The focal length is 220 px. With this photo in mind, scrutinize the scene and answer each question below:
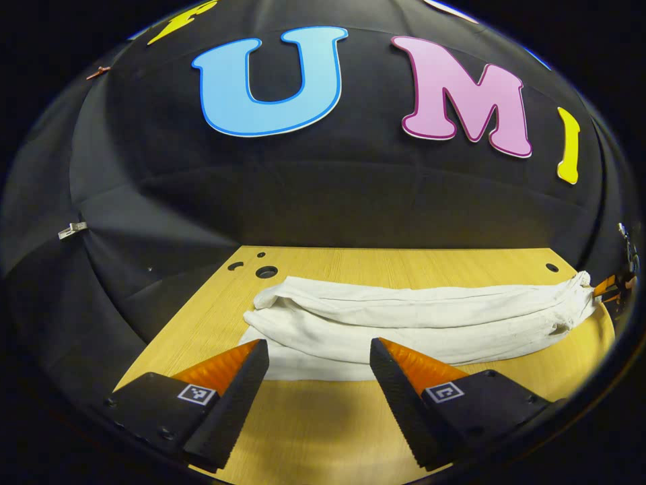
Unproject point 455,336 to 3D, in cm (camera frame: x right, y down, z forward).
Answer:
(22.0, 17.3, 27.5)

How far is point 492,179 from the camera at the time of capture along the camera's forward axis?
14.44 inches

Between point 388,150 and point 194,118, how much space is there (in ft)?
1.419

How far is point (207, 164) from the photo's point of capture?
0.428 m

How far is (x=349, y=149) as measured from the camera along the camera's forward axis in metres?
0.389

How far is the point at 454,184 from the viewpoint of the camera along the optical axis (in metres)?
0.402

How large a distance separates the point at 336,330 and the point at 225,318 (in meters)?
0.214

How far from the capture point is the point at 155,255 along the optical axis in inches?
20.45

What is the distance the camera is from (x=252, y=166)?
1.415 feet

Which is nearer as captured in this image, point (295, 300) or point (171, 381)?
point (171, 381)

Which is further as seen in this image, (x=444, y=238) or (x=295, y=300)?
(x=444, y=238)

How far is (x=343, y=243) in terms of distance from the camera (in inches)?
22.61

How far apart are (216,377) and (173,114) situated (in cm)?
58.3

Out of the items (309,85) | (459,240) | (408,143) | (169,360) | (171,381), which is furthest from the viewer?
(459,240)

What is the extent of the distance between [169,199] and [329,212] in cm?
46.0

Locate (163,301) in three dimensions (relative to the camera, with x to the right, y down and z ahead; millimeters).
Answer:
(-528, 219, 545)

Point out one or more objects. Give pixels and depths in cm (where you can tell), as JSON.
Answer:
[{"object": "wooden table", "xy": [318, 430]}, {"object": "white trousers", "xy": [419, 317], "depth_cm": 31.8}]

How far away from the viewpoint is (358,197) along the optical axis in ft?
1.537
